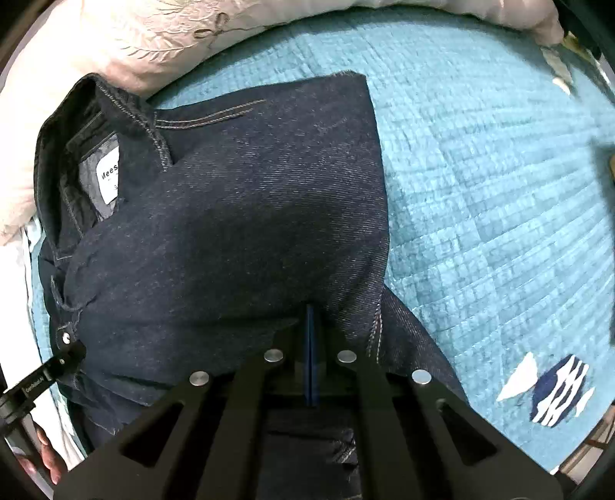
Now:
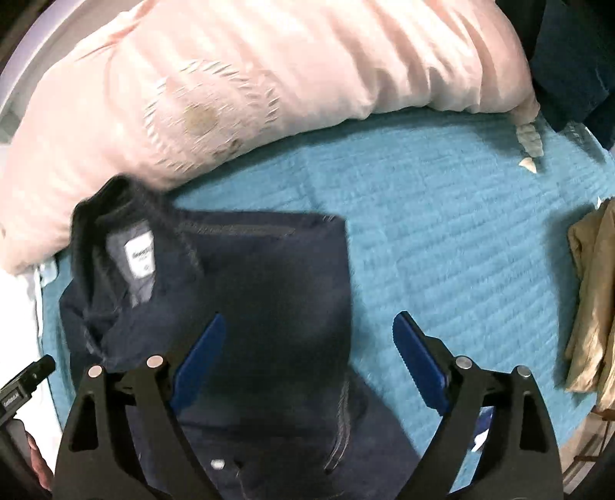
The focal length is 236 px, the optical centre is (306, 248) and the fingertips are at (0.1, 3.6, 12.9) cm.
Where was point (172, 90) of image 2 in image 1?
out of view
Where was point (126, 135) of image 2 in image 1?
[93, 31]
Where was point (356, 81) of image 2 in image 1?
out of view
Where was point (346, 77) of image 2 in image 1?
out of view
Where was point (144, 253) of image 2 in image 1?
[114, 170]
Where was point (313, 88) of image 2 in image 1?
out of view
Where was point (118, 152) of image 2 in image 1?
[85, 56]
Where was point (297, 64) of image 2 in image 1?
out of view
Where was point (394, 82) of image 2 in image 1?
out of view
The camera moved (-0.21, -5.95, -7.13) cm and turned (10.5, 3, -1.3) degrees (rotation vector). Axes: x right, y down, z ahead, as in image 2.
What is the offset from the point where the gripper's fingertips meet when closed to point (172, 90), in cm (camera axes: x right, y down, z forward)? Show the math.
Match in image 1: out of view, so can't triangulate
Depth by eye ≈ 15.1 cm
Right of the camera ≈ -12.2 cm
Down from the camera ≈ -14.3 cm
From the fingertips = (right, down, depth) - fingertips = (-12.2, -14.3, 15.1) - (0.1, 3.6, 12.9) = (-12.3, -17.9, 2.2) cm
Is that point where the fingertips would close? no
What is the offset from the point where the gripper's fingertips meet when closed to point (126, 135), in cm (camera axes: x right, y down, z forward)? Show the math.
Match in image 1: (93, 31)
Lens distortion: too large to triangulate
Depth by eye ≈ 16.5 cm
Right of the camera ≈ -18.3 cm
Down from the camera ≈ -11.5 cm
From the fingertips = (right, down, depth) - fingertips = (-18.3, -11.5, 16.5) - (0.1, 3.6, 12.9) = (-18.4, -15.1, 3.6) cm
Is that point where the fingertips would close? no
